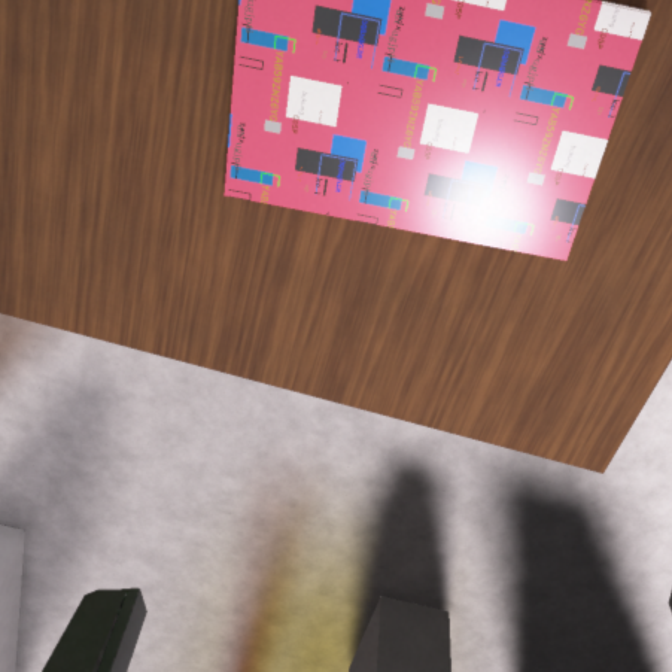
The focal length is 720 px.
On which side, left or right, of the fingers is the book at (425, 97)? For the book at (425, 97), it's right.
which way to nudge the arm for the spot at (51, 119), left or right Left, as far as I can tell.
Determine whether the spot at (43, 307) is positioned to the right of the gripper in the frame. no
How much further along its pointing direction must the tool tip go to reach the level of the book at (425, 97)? 26.6 cm ahead.
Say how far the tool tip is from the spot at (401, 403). Something like 31.9 cm.
